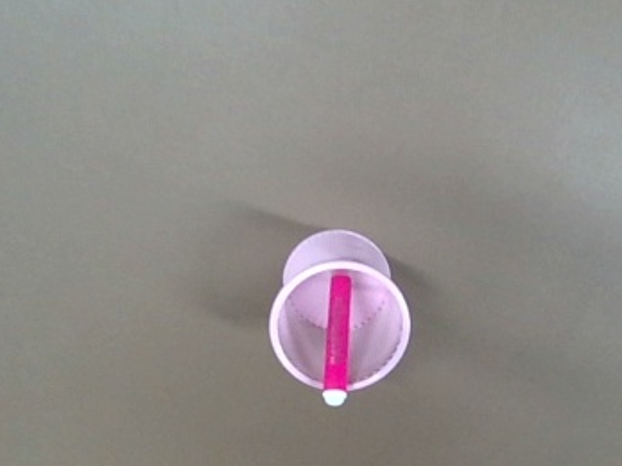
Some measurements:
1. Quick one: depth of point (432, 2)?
489 mm
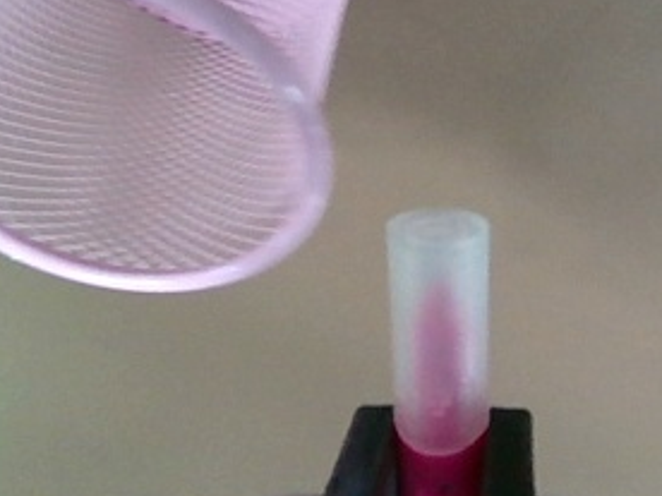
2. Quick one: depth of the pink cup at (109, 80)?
266 mm
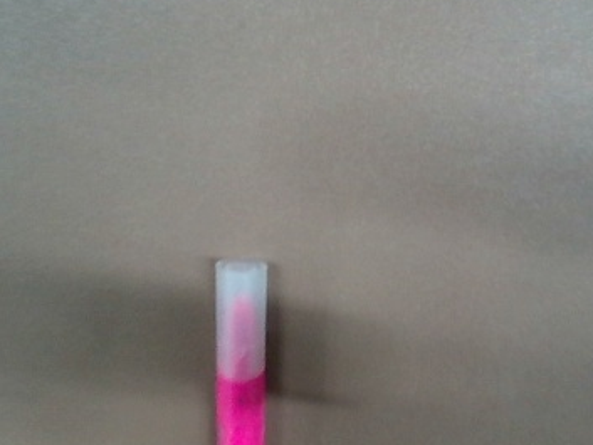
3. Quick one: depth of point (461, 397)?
209 mm
